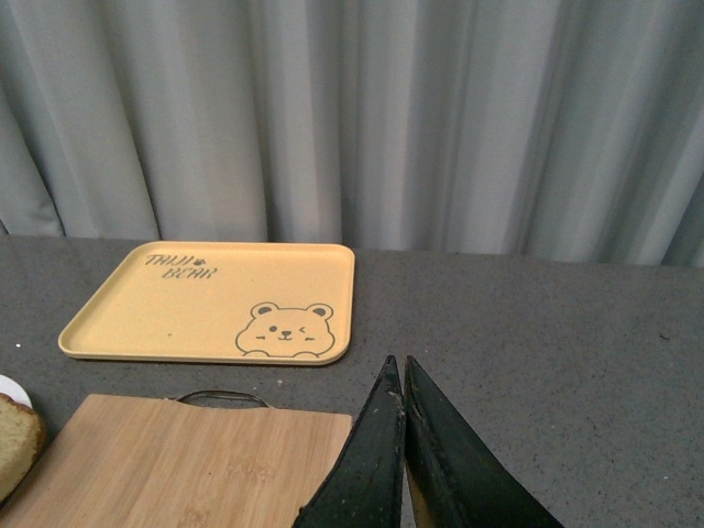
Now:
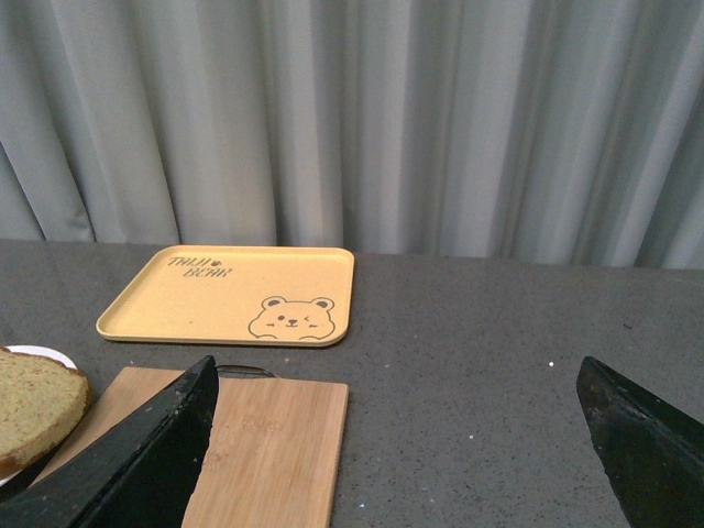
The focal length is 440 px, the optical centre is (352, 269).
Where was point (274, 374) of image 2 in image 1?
[265, 402]
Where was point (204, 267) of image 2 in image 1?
[185, 267]
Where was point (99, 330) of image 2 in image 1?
[62, 347]
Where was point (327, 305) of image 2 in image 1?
[325, 313]
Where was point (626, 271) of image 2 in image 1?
[655, 270]
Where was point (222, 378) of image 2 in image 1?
[204, 408]
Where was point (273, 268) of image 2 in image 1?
[263, 268]
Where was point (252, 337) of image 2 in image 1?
[240, 353]
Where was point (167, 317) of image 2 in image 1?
[143, 328]
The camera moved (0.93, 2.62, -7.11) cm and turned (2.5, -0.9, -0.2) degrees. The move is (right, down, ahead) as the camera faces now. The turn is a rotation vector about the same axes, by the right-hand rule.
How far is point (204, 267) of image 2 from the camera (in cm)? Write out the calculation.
Match in image 1: (185, 267)
Lens distortion: small
Corrected for the turn = (185, 267) rotated by (-2.5, 0.9, 0.2) degrees = (193, 286)
Parallax in y = 286 - 267 = 19 px
Pixels from centre = 286 - 269 = 17 px
Depth = (focal length * move down - pixels from centre * move ahead) / parallax = (440 * 2.62 - 17 * (-7.11)) / 19 = (1152.8 - (-120.87)) / 19 = 1273.67 / 19 = 67.0 cm
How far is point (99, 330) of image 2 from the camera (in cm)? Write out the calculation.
Match in image 1: (62, 347)
Lens distortion: small
Corrected for the turn = (62, 347) rotated by (-2.5, 0.9, 0.2) degrees = (69, 365)
Parallax in y = 365 - 330 = 35 px
Pixels from centre = 365 - 269 = 96 px
Depth = (focal length * move down - pixels from centre * move ahead) / parallax = (440 * 2.62 - 96 * (-7.11)) / 35 = (1152.8 - (-682.56)) / 35 = 1835.36 / 35 = 52.4 cm
